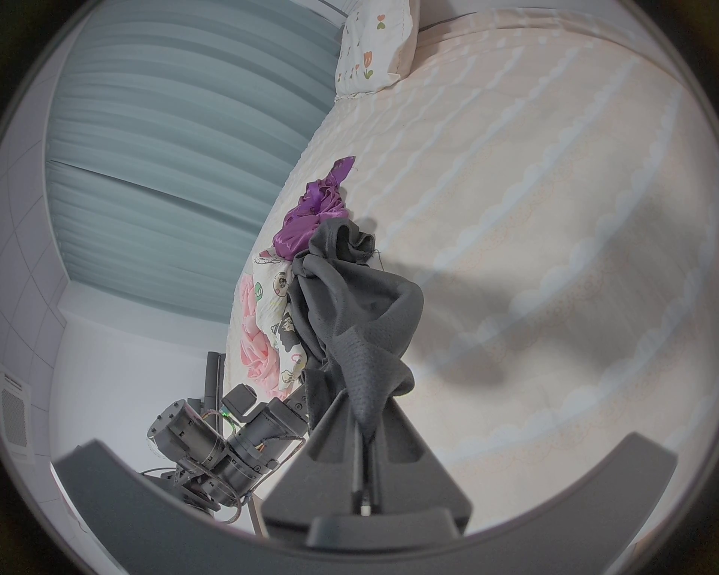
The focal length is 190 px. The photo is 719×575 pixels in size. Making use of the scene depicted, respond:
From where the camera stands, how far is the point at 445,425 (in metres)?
0.130

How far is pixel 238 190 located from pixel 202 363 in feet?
7.941

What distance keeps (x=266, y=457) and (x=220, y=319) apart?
2967 mm

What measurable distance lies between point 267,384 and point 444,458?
0.320 meters

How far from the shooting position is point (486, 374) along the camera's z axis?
0.396 ft

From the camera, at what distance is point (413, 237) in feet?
0.684

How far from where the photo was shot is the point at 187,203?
1.158 meters

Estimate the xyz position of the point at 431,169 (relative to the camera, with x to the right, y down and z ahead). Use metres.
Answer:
(0.090, -0.146, 0.209)

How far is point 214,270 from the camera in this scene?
175.5 cm

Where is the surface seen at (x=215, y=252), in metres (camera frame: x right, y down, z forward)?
(-1.391, -0.341, 1.604)

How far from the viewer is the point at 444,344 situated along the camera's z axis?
0.504 feet

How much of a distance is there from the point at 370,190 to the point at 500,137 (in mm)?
203

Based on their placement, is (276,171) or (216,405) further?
(216,405)

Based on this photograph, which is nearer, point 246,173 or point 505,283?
point 505,283

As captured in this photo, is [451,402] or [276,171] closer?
[451,402]

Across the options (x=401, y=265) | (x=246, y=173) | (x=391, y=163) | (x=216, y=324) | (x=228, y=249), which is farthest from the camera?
(x=216, y=324)

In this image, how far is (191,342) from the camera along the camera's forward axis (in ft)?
6.612

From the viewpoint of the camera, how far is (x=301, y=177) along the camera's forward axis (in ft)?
2.374

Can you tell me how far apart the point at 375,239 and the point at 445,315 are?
5.67 inches

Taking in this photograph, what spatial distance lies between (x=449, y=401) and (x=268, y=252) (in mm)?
344

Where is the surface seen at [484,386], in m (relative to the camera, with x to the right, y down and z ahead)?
(0.093, 0.074, 0.119)

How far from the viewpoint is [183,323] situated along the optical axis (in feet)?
6.682

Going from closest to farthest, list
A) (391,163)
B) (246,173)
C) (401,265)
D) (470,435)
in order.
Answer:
(470,435), (401,265), (391,163), (246,173)
